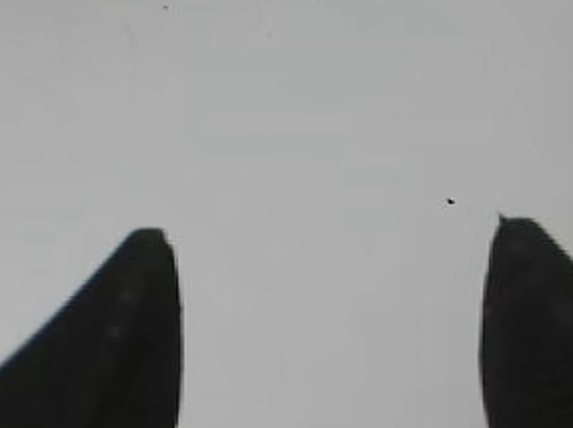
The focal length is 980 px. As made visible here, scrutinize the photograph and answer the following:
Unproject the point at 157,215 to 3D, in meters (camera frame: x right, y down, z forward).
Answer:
(-0.050, 0.000, 0.391)

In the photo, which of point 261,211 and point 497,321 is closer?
point 497,321

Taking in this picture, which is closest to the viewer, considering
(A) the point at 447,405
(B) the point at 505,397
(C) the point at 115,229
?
(B) the point at 505,397

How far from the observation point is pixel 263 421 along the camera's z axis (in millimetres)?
347

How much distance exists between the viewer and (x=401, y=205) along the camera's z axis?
387 mm

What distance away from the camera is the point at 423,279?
370mm

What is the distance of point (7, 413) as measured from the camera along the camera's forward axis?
0.083 metres

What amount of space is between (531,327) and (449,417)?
0.830 feet

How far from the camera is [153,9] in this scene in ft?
1.473

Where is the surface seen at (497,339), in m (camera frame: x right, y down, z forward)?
(0.024, 0.014, 0.113)

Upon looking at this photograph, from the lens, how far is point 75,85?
1.404 feet

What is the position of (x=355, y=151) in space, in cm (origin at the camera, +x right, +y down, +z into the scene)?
(2.8, -2.6, 40.2)

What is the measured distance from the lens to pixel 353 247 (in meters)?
0.379

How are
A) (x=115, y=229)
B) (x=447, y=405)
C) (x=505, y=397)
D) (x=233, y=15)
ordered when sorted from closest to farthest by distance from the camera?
(x=505, y=397) → (x=447, y=405) → (x=115, y=229) → (x=233, y=15)

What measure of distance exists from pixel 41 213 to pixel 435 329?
160 millimetres

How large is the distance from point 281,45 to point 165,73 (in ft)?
0.172

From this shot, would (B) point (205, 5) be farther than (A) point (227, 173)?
Yes

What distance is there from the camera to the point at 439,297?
0.366 meters

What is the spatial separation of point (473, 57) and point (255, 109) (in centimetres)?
9.9

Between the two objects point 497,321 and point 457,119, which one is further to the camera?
point 457,119

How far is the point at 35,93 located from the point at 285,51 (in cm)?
10.9

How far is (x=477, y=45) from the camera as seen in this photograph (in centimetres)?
42.7

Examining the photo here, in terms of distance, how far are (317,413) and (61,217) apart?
12.8cm
